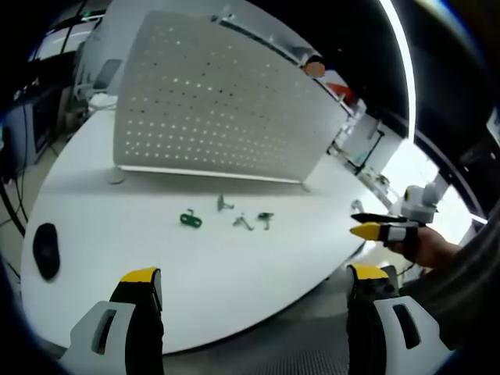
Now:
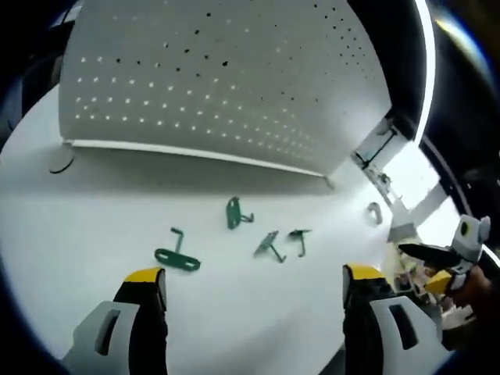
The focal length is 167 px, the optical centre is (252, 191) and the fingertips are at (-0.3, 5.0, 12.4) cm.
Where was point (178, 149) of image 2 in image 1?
[190, 170]
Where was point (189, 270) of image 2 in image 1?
[195, 227]
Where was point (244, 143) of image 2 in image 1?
[235, 161]
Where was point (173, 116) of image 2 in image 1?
[187, 144]
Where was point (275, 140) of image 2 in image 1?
[257, 156]
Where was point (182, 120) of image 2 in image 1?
[193, 147]
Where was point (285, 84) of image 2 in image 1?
[261, 109]
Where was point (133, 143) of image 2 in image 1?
[161, 167]
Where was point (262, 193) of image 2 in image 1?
[248, 195]
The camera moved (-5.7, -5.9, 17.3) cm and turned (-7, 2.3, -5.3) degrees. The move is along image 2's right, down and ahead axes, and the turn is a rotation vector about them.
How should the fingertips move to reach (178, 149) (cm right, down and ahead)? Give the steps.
In image 1: (190, 170)
Lens distortion: small
Corrected for the turn = (190, 170) rotated by (7, -2.3, 5.3) degrees = (184, 142)
Parallax in y = 142 − 149 = -7 px, too small to triangulate
Estimated depth ≈ 23.8 cm
Right of the camera ≈ -11.6 cm
Down from the camera ≈ -6.5 cm
Offset = (right, down, depth) − fingertips = (-11.6, -6.5, 23.8) − (-0.3, 5.0, 12.4) = (-11.3, -11.5, 11.4) cm
Would closing now pinch that exact spot? no
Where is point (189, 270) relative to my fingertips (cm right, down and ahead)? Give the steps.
In image 1: (195, 227)
Lens distortion: too large to triangulate
Estimated depth ≈ 14.2 cm
Right of the camera ≈ -6.2 cm
Down from the camera ≈ 7.8 cm
Offset = (right, down, depth) − fingertips = (-6.2, 7.8, 14.2) − (-0.3, 5.0, 12.4) = (-5.9, 2.8, 1.8) cm
Would closing now pinch that exact spot? no
